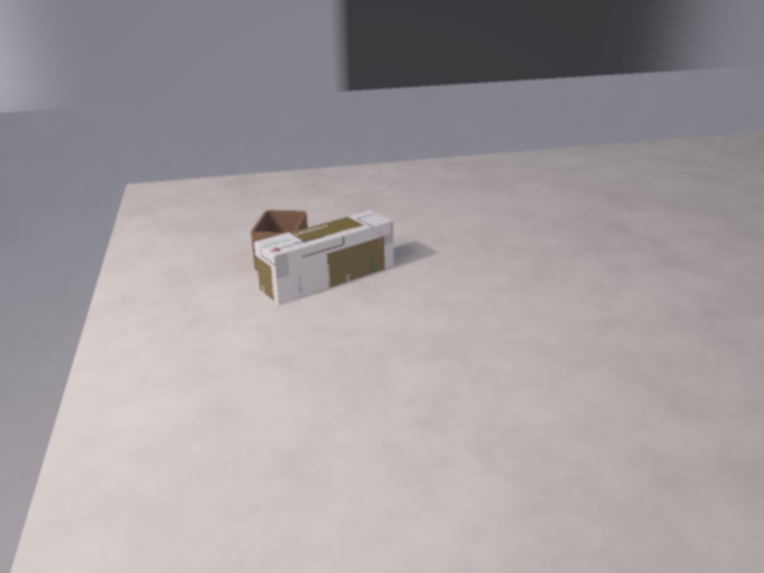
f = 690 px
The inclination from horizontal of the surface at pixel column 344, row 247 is 90°.
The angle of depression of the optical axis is 28°.
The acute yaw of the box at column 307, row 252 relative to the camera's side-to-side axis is 36°.
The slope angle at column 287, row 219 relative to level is 90°.
